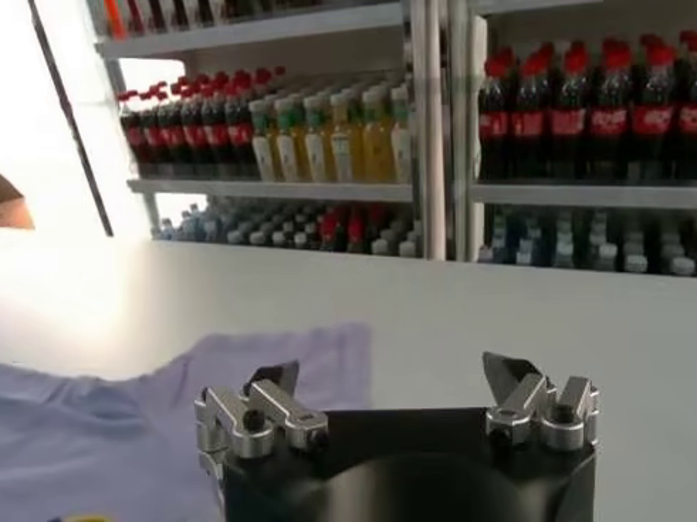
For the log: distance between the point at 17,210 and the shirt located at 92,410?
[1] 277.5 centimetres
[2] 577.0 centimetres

1

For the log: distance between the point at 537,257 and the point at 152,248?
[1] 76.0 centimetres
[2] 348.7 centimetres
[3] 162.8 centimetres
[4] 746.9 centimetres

1

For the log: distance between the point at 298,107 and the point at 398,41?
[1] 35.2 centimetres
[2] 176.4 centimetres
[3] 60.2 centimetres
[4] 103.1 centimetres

1

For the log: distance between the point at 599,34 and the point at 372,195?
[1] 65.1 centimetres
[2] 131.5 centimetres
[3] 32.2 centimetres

1

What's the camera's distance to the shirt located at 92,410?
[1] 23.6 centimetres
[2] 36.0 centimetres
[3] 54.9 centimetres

2

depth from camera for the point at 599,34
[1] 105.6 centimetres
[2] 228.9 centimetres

1

